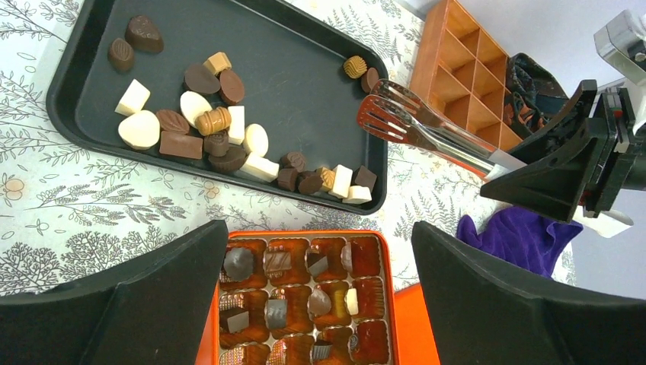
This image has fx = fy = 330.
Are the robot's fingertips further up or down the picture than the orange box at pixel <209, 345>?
up
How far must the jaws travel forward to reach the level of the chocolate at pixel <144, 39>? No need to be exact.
22 cm
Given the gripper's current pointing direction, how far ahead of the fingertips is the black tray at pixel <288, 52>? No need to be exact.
31 cm
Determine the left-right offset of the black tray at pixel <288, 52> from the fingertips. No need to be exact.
left: 4 cm
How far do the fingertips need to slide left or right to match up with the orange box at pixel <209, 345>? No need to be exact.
left: 8 cm
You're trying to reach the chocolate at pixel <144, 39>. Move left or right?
left
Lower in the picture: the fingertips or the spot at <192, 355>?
the spot at <192, 355>
